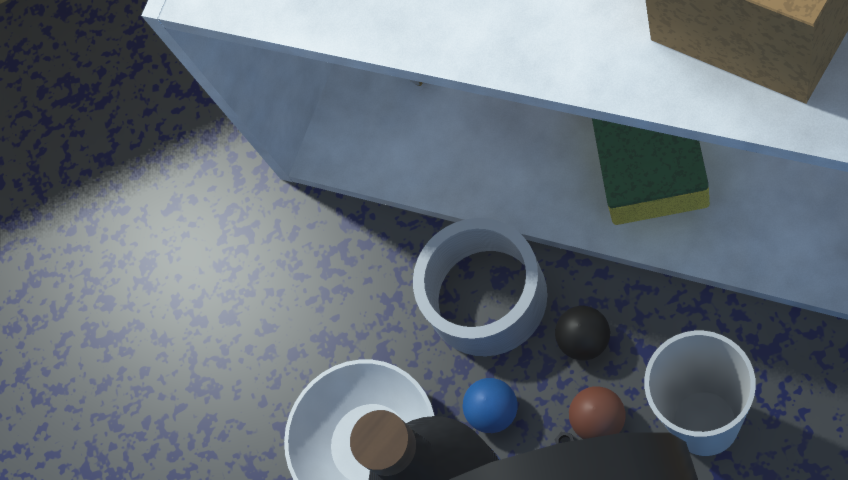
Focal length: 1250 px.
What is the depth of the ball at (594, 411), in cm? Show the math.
Real size: about 3.7 cm
Edge pixels: (569, 416), (623, 407)
Size in pixels = sqrt((623 - 569)^2 + (416 - 407)^2) = 55 px
Distance from the camera = focal length * real size / size in pixels = 1250 * 3.7 / 55 = 84.1 cm
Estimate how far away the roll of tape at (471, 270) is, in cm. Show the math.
Real size: about 10.2 cm
Edge pixels: (449, 225), (510, 349)
Size in pixels = sqrt((510 - 449)^2 + (349 - 225)^2) = 138 px
Distance from the camera = focal length * real size / size in pixels = 1250 * 10.2 / 138 = 92.4 cm
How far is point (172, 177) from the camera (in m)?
1.060
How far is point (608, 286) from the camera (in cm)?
93.5
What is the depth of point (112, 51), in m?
1.122
